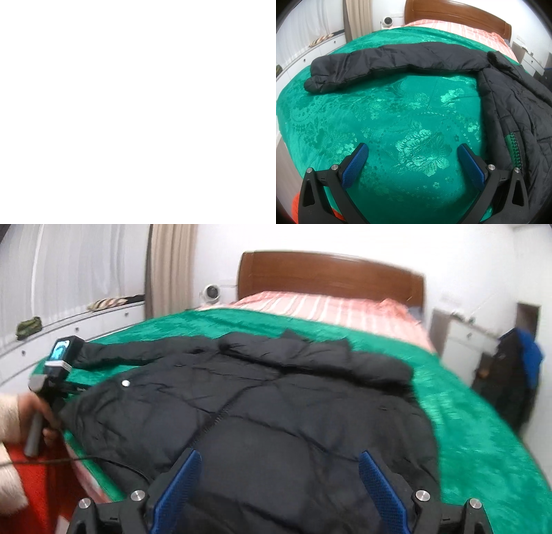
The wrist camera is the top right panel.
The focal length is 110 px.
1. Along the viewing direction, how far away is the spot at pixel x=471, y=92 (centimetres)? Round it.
about 18 centimetres
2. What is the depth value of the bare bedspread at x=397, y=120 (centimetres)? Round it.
about 14 centimetres
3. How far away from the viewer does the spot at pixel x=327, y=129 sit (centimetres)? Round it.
about 13 centimetres
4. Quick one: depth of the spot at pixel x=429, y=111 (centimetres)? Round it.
about 15 centimetres
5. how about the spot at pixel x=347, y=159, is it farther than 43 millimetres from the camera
yes
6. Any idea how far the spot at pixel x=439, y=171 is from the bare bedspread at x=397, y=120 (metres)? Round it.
about 0.08 metres
